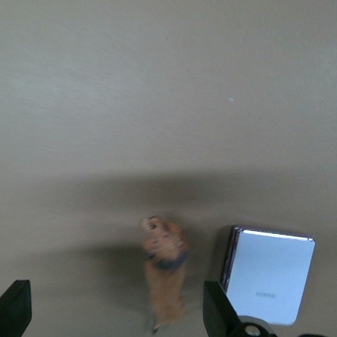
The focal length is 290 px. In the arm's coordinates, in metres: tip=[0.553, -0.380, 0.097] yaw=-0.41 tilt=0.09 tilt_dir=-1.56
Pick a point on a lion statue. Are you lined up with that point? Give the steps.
Lion statue: pixel (163, 272)
Going straight down, the gripper lands at: (120, 225)
Error right in the image ≈ 0.032 m
Error up in the image ≈ -0.016 m
Image right, in the arm's axes = (cos(yaw), sin(yaw)) = (cos(-0.41), sin(-0.41)) = (0.917, -0.399)
Image up, in the arm's axes = (-sin(yaw), cos(yaw)) = (0.399, 0.917)
Move = error right · image right + error up · image up = 0.032 · (0.917, -0.399) + (-0.016) · (0.399, 0.917) = (0.023, -0.027) m
Goal = tip + move = (0.553, -0.380) + (0.023, -0.027) = (0.576, -0.407) m
Length of the move = √(0.023² + (-0.027)²) = 0.035 m
Lined up (within 0.02 m)? 0.035 ≥ 0.02, so no
